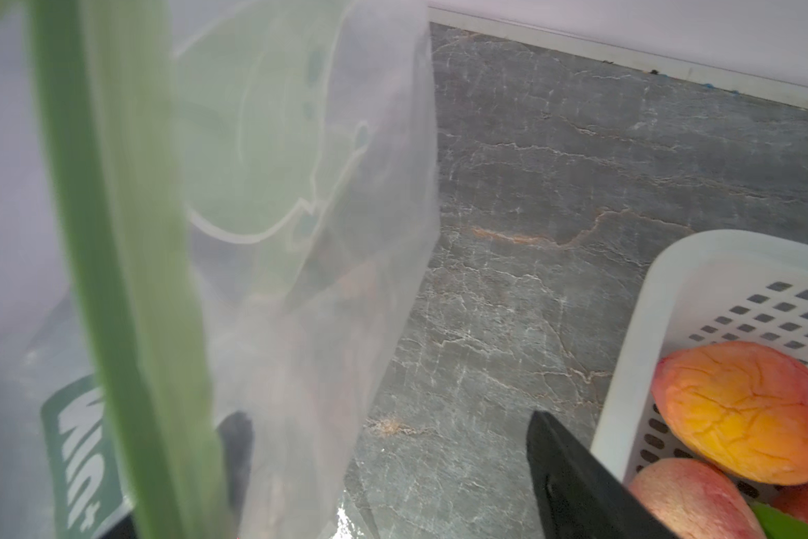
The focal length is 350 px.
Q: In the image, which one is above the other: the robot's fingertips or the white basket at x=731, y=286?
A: the white basket at x=731, y=286
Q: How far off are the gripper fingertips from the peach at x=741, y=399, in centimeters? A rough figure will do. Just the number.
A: 19
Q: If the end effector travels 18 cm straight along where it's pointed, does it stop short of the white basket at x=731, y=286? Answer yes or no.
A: no
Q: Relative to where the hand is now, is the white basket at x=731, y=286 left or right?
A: right
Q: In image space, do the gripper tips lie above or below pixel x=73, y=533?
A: above
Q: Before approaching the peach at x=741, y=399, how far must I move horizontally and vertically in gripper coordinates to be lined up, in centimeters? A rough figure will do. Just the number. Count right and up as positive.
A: [18, -6]
